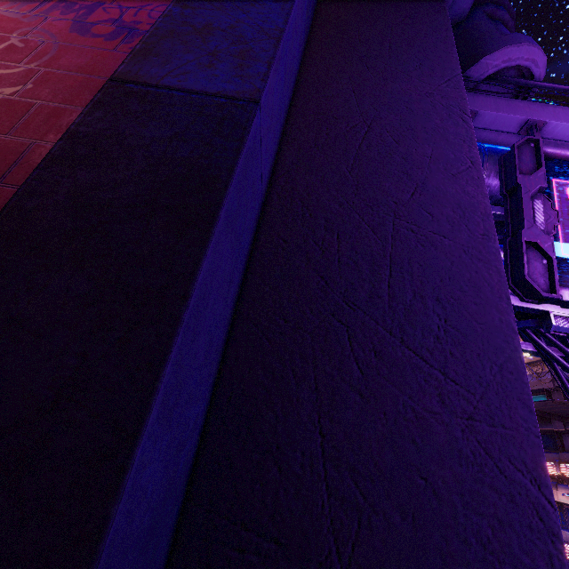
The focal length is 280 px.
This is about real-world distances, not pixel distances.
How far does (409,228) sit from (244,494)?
3.01 meters

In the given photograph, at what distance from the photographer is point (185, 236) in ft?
5.37

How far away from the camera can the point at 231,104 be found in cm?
222

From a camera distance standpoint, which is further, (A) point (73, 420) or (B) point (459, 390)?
(B) point (459, 390)

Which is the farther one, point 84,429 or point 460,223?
point 460,223

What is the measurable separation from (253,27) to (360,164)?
1855 millimetres

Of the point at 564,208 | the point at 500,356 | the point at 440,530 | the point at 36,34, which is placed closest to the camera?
the point at 440,530

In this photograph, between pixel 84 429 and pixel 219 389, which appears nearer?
pixel 84 429

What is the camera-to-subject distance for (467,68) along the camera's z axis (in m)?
7.25

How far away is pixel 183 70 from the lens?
7.86ft

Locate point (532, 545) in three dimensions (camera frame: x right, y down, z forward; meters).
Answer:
(1.75, 1.85, 2.02)

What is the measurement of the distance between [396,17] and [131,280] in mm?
7469

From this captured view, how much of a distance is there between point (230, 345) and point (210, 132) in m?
1.72

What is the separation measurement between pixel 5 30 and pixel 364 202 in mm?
4416

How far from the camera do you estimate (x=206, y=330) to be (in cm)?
186

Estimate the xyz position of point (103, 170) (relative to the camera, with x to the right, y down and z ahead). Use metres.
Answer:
(-1.17, -0.74, 1.84)

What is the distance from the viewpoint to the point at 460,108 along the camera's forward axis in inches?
173

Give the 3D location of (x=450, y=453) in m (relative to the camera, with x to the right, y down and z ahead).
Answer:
(1.31, 1.34, 2.25)

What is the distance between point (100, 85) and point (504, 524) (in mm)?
5041

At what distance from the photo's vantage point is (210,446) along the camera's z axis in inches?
86.1

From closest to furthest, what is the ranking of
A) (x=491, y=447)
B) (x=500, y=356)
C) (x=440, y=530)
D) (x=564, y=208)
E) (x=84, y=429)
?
(x=84, y=429)
(x=440, y=530)
(x=491, y=447)
(x=500, y=356)
(x=564, y=208)

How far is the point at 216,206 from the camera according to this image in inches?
68.9

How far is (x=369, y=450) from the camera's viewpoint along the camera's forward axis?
223 centimetres
